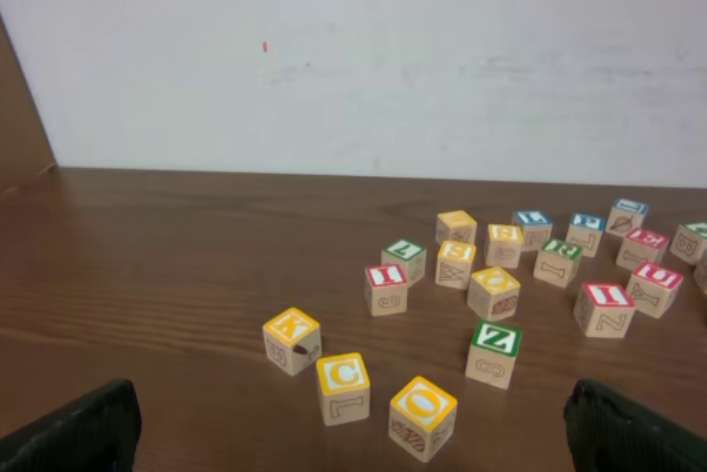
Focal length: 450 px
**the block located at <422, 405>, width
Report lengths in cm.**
roughly 4.1 cm

